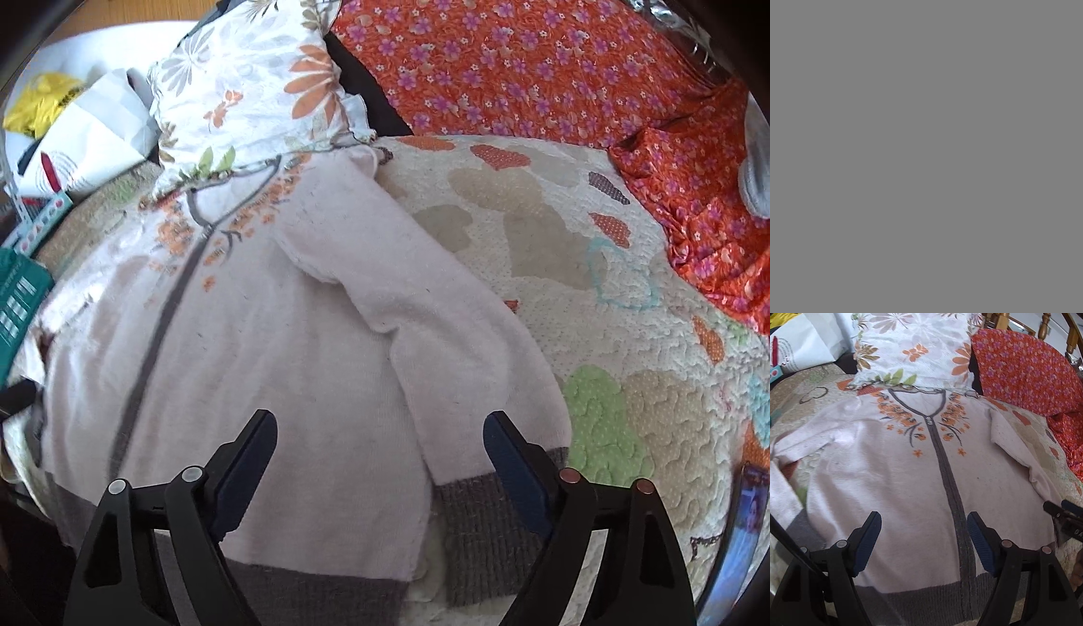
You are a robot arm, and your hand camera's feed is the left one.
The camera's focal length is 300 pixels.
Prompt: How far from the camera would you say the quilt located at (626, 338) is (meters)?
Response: ~0.176 meters

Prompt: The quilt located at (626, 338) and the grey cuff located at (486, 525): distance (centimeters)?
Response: ~18.2 centimeters

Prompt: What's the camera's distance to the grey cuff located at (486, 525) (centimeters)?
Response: ~11.2 centimeters

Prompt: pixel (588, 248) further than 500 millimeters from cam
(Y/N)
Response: N

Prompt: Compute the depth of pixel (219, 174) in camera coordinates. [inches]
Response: ~16.3 inches

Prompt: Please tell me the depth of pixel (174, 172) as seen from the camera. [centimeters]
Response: ~39.9 centimeters

